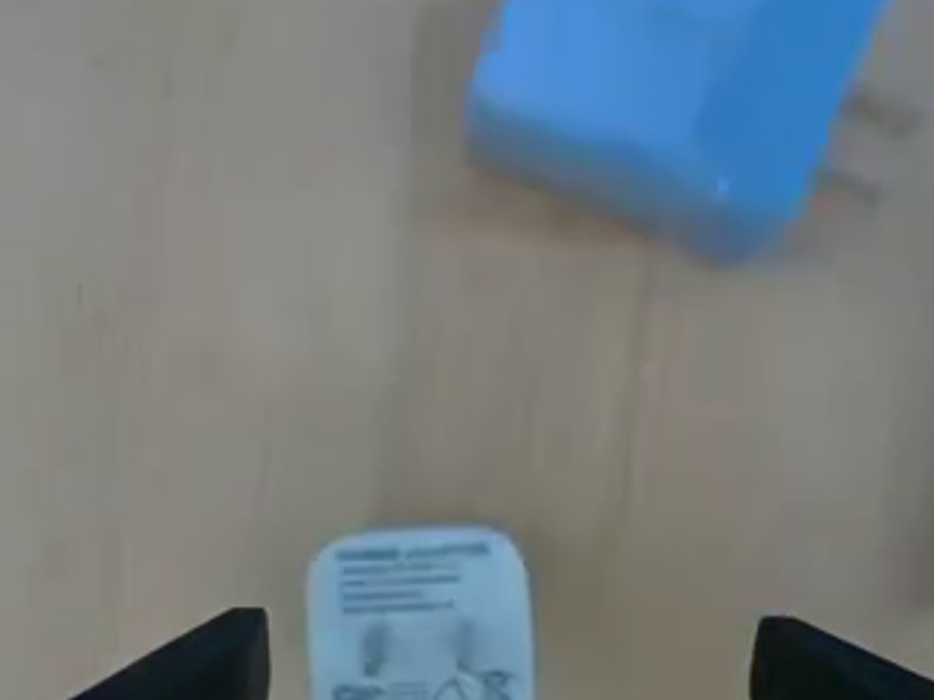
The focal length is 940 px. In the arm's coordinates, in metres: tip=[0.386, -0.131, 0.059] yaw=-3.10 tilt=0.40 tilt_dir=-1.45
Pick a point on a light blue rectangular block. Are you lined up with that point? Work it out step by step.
Light blue rectangular block: pixel (663, 73)
Where the gripper would land: (496, 630)
Error right in the image ≈ 0.027 m
Error up in the image ≈ 0.085 m
Image right, in the arm's axes = (cos(yaw), sin(yaw)) = (cos(-3.10), sin(-3.10)) = (-0.999, -0.042)
Image up, in the arm's axes = (-sin(yaw), cos(yaw)) = (0.042, -0.999)
Move = error right × image right + error up × image up = 0.027 × (-0.999, -0.042) + 0.085 × (0.042, -0.999) = (-0.023, -0.086) m
Goal = tip + move = (0.386, -0.131) + (-0.023, -0.086) = (0.363, -0.217) m
Length of the move = √((-0.023)² + (-0.086)²) = 0.089 m
Lined up (within 0.02 m)? 0.089 ≥ 0.02, so no
